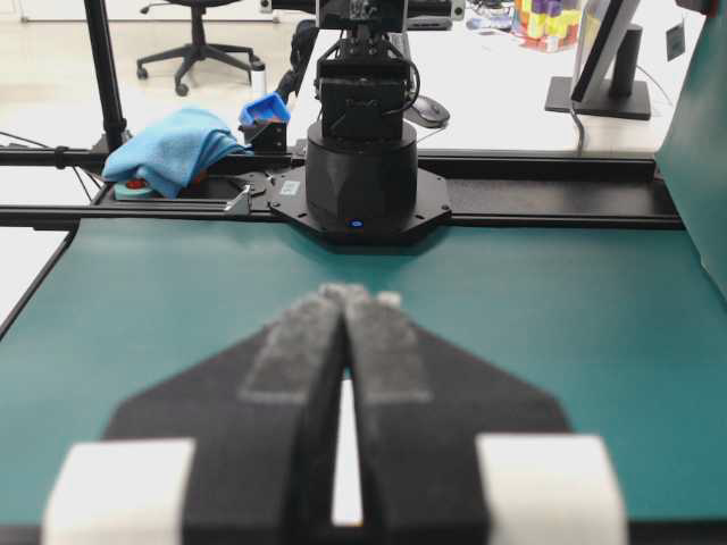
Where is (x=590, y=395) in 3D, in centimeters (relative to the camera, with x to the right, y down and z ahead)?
(18.3, 8.9, 58.4)

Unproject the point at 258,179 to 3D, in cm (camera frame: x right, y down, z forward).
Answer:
(-12.3, -12.6, 90.3)

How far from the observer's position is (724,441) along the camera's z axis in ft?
1.782

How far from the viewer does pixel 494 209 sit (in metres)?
0.861

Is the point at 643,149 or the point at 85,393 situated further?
the point at 643,149

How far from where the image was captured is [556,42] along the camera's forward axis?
5.026 feet

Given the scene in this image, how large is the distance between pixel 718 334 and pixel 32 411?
0.579 m

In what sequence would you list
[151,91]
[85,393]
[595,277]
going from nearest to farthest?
[85,393] → [595,277] → [151,91]

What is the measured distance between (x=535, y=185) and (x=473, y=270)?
23.3cm

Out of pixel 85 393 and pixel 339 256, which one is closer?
pixel 85 393

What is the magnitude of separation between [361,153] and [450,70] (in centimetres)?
72.3

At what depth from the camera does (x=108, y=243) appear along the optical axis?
77.7cm

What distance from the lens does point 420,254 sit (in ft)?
2.526

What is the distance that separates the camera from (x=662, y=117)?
119.0 centimetres

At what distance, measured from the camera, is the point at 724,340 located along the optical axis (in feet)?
2.143

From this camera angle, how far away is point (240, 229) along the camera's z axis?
808 millimetres

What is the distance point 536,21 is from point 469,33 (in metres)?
0.171

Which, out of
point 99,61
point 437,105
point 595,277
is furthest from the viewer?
point 437,105

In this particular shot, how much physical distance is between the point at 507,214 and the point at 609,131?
0.390 metres

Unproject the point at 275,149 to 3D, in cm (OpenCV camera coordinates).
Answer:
(-10.8, -17.4, 96.0)

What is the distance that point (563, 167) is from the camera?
3.075ft

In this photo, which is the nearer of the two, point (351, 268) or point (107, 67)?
point (351, 268)

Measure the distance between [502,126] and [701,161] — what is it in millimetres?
418
